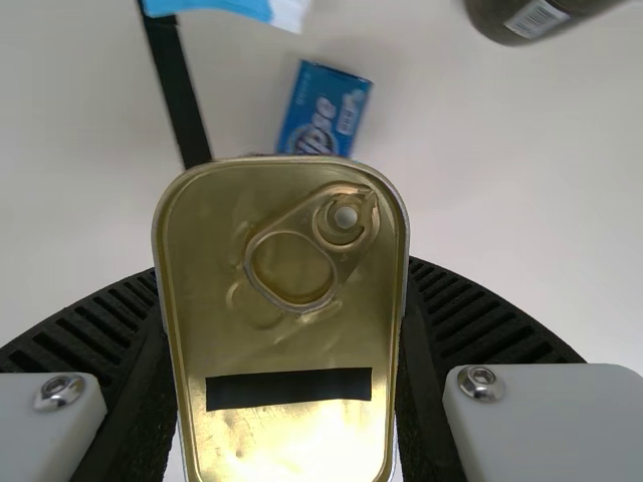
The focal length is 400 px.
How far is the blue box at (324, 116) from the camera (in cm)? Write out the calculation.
Physical size ≈ 3.7 cm
Edge pixels: (289, 105), (357, 126)
Size in the image = √((357 - 289)² + (126 - 105)²) = 71 px
Depth = focal length × physical size / size in the image = 400 × 3.7 / 71 = 20.8 cm
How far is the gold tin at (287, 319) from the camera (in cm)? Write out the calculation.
Physical size ≈ 5.2 cm
Edge pixels: (164, 319), (400, 319)
Size in the image = 400 - 164 = 236 px
Depth = focal length × physical size / size in the image = 400 × 5.2 / 236 = 8.8 cm
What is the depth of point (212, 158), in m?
0.228
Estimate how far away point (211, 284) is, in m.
0.085
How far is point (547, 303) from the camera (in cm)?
24.1
